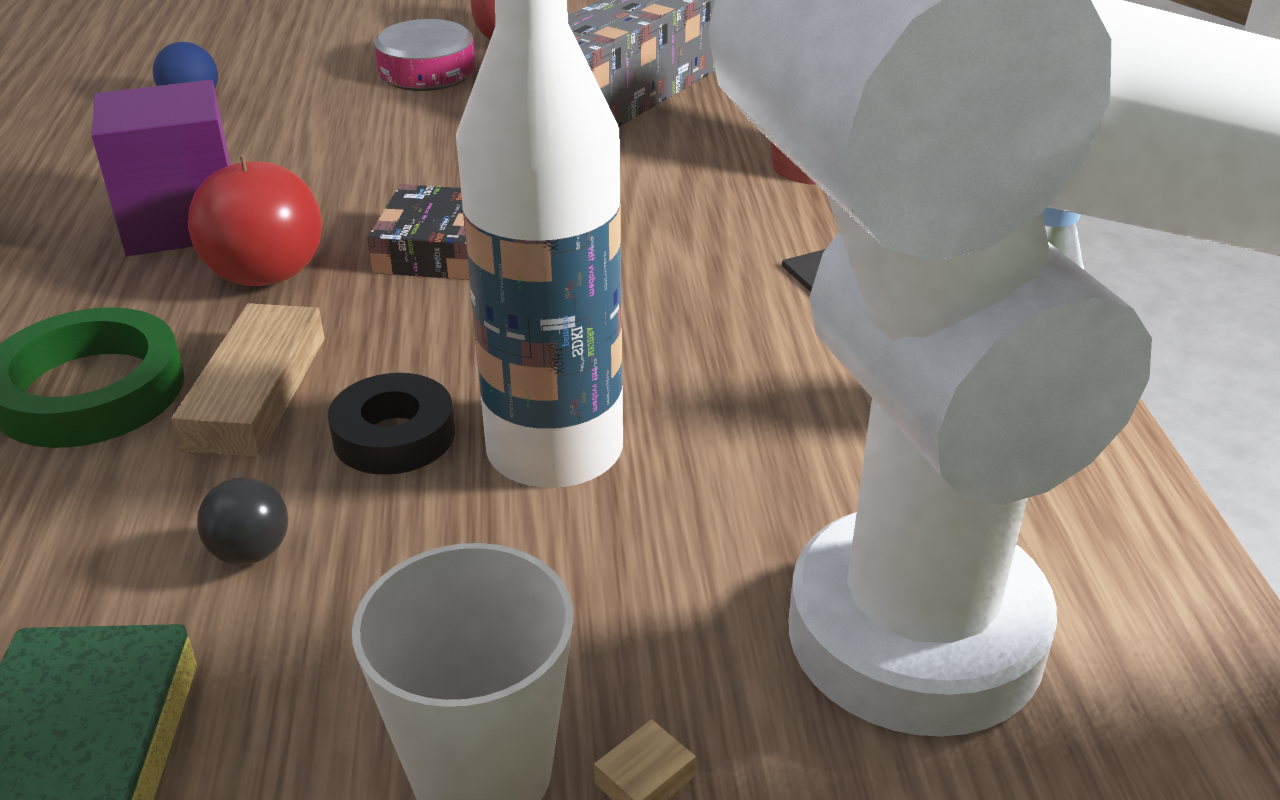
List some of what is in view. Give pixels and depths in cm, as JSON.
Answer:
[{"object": "block", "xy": [645, 766], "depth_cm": 51.3}, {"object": "box", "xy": [157, 158], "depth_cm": 83.0}]

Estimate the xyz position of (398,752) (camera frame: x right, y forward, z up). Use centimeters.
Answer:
(-9.3, 48.5, -13.6)

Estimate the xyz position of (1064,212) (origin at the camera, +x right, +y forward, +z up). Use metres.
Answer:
(0.212, 0.631, 0.094)

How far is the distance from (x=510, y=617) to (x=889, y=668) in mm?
159

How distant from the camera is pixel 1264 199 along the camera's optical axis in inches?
15.77

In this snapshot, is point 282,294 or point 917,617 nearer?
point 917,617

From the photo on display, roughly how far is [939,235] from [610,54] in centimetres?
64.8

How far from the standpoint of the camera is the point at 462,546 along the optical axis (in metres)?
0.50

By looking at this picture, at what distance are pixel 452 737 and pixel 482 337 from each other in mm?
236

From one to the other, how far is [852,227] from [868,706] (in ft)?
0.73

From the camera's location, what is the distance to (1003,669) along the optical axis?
52.5 cm

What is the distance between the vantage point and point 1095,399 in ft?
1.49

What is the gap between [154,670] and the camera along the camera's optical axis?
53.6 centimetres

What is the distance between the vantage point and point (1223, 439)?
215.5 centimetres

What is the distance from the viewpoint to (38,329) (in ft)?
2.46

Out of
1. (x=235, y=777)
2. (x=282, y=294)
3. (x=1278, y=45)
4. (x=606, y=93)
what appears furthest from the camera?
(x=606, y=93)

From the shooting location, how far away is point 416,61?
106.6cm
